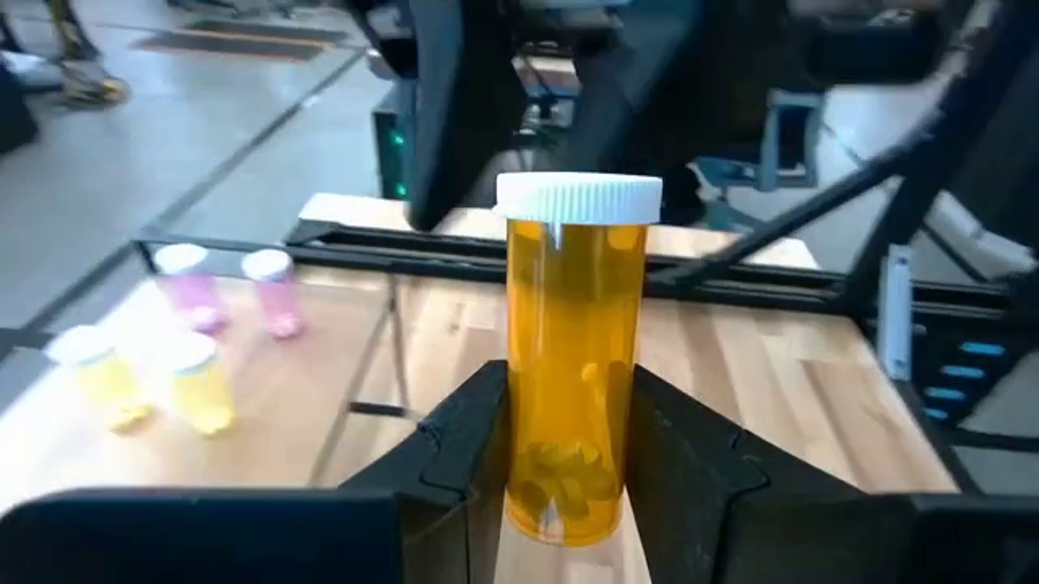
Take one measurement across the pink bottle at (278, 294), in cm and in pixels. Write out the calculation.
True size ≈ 6.4 cm
Edges: (261, 252), (296, 334)
Size in pixels = √((296 − 261)² + (334 − 252)²) = 89 px
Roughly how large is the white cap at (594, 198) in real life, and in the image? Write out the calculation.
True size ≈ 2.6 cm
Edges: (498, 194), (660, 202)
Size in pixels = √((660 − 498)² + (202 − 194)²) = 162 px
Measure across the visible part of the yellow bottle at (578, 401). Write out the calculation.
True size ≈ 6.4 cm
Edges: (578, 174), (578, 544)
Size in pixels = 544 − 174 = 370 px
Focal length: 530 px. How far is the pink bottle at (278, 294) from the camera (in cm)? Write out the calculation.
Distance = focal length × true size ÷ size in pixels = 530 × 6.4 ÷ 89 = 38.1 cm
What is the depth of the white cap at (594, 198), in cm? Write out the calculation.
Distance = focal length × true size ÷ size in pixels = 530 × 2.6 ÷ 162 = 8.5 cm
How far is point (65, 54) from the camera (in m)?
3.631
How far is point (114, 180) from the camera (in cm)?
255.7
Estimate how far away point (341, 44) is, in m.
4.421
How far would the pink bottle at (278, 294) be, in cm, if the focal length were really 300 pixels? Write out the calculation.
Distance = focal length × true size ÷ size in pixels = 300 × 6.4 ÷ 89 = 21.6 cm
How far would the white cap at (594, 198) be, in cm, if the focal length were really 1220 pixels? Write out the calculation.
Distance = focal length × true size ÷ size in pixels = 1220 × 2.6 ÷ 162 = 19.6 cm
